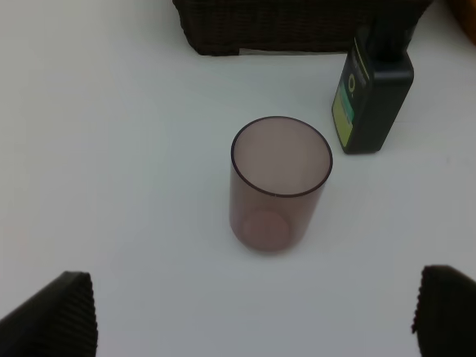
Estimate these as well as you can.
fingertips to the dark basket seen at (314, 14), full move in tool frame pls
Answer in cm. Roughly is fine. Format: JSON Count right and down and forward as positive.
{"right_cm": 7, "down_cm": -2, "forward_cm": 42}
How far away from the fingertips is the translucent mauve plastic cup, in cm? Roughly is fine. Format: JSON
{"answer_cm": 26}
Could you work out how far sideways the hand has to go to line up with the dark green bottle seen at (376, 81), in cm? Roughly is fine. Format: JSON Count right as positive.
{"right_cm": 10}
